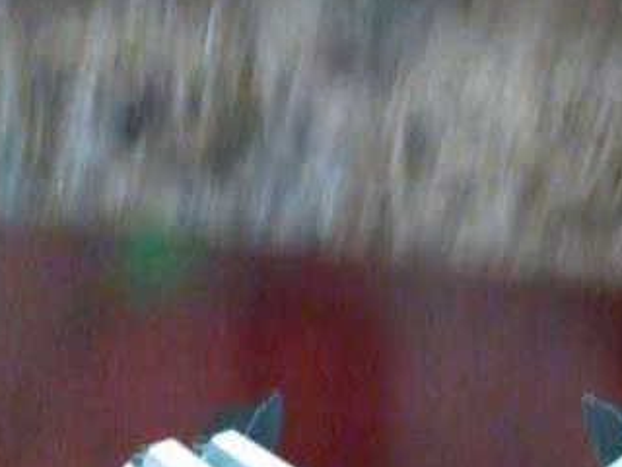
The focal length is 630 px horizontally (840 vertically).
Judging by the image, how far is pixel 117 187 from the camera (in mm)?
391

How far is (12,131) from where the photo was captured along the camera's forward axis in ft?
1.25

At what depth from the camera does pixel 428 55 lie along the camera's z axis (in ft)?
1.02

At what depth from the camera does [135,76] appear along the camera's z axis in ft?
1.18

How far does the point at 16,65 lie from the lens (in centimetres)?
35.9
